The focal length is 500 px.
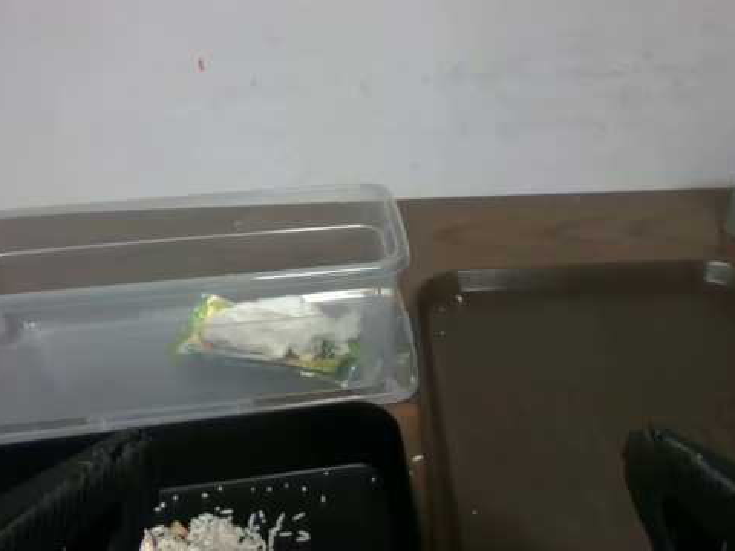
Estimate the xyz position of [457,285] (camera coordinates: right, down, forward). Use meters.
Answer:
(0.077, 0.008, 0.422)

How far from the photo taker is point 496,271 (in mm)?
425

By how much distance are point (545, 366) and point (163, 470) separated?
24.9 centimetres

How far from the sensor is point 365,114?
0.557m

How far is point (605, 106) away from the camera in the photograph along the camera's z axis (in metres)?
0.545

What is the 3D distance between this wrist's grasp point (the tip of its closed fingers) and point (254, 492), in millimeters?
209

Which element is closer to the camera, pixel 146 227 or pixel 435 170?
pixel 146 227

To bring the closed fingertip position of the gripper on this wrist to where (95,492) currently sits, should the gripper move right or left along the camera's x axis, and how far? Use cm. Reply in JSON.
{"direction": "left", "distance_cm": 4.7}

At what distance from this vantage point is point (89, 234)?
40.6cm

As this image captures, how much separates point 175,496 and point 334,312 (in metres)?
0.134

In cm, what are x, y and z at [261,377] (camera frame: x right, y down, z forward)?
(-6.9, 6.7, 32.8)

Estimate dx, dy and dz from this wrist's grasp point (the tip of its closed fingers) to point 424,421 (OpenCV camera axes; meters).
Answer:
(0.033, 0.057, 0.212)

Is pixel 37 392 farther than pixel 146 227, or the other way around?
pixel 146 227

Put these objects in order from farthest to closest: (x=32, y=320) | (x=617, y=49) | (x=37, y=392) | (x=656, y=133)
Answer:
(x=656, y=133), (x=617, y=49), (x=37, y=392), (x=32, y=320)

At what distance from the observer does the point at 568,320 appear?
383mm

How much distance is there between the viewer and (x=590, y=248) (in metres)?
0.482

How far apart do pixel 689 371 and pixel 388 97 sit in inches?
15.50

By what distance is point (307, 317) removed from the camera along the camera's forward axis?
30.6 cm

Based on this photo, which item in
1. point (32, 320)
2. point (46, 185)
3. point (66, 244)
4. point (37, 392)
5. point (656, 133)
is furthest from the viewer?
point (46, 185)

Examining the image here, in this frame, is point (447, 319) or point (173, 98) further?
point (173, 98)

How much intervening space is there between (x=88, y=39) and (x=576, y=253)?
0.546 m

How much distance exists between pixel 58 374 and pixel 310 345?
0.560 feet

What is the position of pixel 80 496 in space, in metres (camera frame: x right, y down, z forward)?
(-0.044, 0.034, 0.078)

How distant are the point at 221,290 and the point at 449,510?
0.169 m

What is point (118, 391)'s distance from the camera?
0.338m

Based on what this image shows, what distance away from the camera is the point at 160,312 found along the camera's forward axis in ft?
0.957

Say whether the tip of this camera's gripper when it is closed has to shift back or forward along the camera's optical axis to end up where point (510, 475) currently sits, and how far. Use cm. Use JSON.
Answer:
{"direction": "forward", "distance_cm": 17.5}
